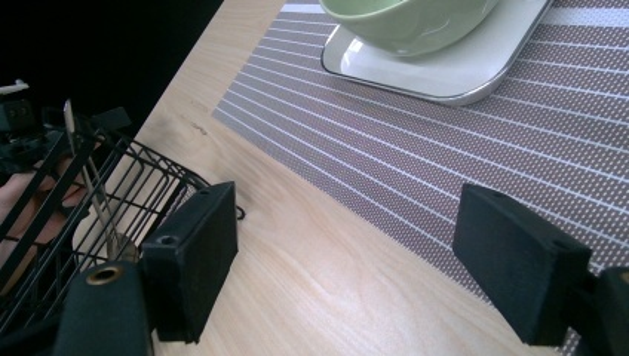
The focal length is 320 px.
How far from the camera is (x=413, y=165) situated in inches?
7.83

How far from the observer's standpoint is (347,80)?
0.266 metres

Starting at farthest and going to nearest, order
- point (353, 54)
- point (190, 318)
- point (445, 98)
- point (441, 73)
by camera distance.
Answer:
point (353, 54)
point (441, 73)
point (445, 98)
point (190, 318)

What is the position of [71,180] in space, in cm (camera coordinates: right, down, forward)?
(-14.1, 0.1, 18.6)

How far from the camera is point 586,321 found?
0.203 ft

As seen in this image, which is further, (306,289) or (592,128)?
(306,289)

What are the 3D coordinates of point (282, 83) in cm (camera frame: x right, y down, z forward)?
(-3.1, -9.4, 32.2)

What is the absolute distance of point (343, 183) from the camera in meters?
0.227

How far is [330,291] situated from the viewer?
200 mm

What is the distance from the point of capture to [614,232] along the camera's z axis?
0.131m

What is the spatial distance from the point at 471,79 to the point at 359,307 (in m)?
0.151

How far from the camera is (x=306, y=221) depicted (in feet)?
0.767

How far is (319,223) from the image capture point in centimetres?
22.6

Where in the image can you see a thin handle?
(88, 178)

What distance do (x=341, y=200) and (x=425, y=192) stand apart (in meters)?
0.057

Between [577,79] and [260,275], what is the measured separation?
0.226 meters

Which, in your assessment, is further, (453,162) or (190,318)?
(453,162)

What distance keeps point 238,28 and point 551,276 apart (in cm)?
46.6

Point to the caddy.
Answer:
(82, 215)
